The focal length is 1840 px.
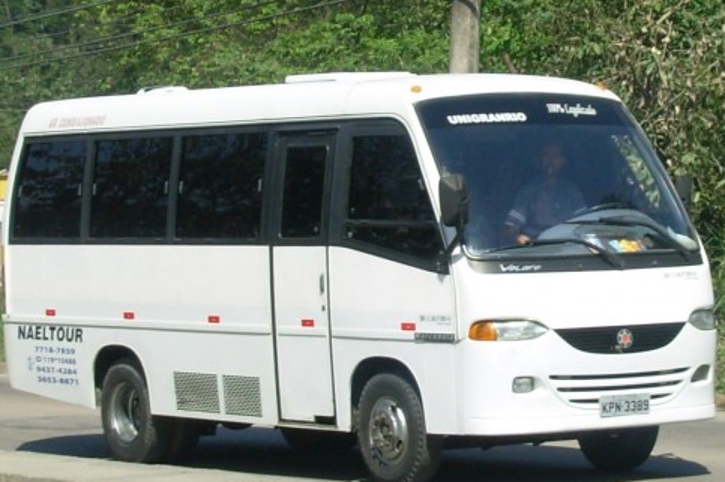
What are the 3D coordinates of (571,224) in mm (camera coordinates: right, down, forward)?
(1355, -107, 11943)

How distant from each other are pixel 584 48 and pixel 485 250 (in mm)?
12695

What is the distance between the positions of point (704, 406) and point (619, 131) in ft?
6.60

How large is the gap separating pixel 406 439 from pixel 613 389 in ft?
4.54

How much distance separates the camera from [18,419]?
65.7 feet

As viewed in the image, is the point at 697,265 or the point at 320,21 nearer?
the point at 697,265

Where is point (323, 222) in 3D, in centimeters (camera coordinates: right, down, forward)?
(-27, -12, 1269)

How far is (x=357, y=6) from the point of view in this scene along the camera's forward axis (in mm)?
45291

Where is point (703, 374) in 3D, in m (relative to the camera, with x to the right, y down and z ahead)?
(2.26, 0.88, 12.16)

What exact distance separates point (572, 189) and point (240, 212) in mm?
2650

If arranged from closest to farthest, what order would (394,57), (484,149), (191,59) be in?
(484,149) → (394,57) → (191,59)

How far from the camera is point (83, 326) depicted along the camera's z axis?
587 inches

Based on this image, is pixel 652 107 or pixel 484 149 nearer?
pixel 484 149

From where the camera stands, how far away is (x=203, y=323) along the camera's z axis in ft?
45.0

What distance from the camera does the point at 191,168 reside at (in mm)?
14075

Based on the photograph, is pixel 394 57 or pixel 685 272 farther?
pixel 394 57

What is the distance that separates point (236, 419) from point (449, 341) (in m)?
2.50

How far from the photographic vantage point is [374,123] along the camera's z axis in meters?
12.5

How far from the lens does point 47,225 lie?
1544 cm

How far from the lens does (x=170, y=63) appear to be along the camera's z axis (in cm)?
4999

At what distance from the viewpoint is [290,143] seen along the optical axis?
520 inches

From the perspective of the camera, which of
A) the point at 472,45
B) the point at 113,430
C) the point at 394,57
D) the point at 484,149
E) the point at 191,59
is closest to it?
the point at 484,149

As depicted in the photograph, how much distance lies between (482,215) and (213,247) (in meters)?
2.64
